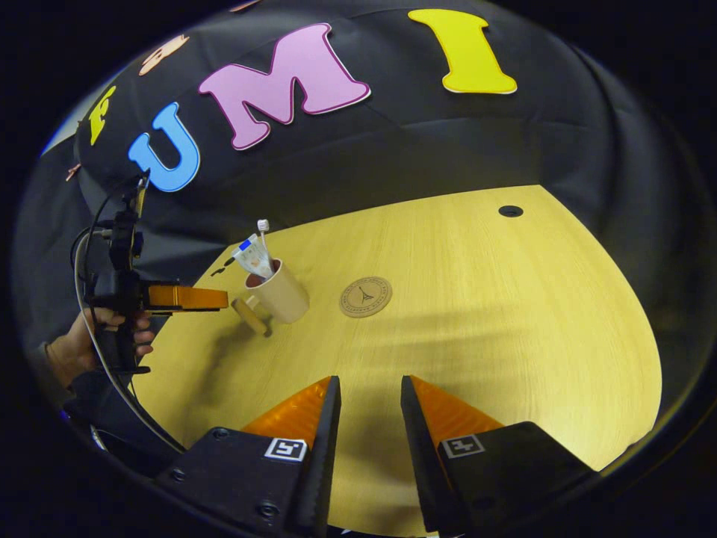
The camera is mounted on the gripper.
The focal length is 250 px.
Of the cup at (x=281, y=295) and the surface at (x=286, y=221), the one with the larger depth is the surface at (x=286, y=221).
The distance from the camera to the surface at (x=409, y=205) is 0.588 metres.
The distance between the lens and the coaster at (x=365, y=297) is 0.385 metres.
For the surface at (x=374, y=152) versus the surface at (x=199, y=390), the deeper object is the surface at (x=374, y=152).
